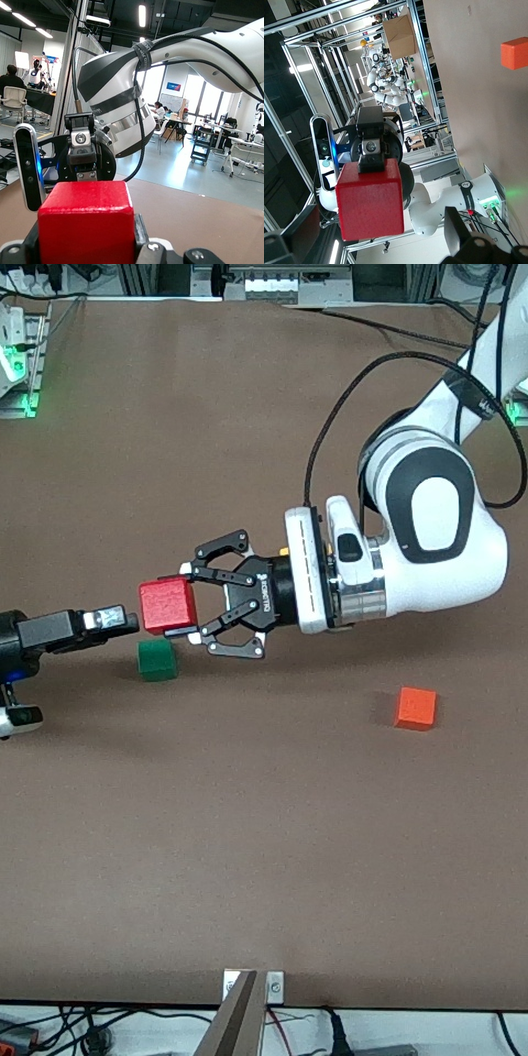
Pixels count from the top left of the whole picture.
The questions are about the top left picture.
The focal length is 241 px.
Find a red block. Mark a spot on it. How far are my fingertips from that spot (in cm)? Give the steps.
Where the fingertips would meet: pixel (90, 226), depth ~ 16.4 cm
Red block: pixel (86, 232), depth ~ 12.7 cm
Ahead = object depth - fingertip depth = 12.7 - 16.4 = -3.7 cm
Right of the fingertips ~ 0.0 cm
Down from the fingertips ~ -1.1 cm
Total distance = sqrt(ahead**2 + right**2 + down**2) = sqrt((-3.7)**2 + 0.0**2 + (-1.1)**2) = 3.9 cm
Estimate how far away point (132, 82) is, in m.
0.400
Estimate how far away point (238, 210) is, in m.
1.145
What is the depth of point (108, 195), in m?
0.147
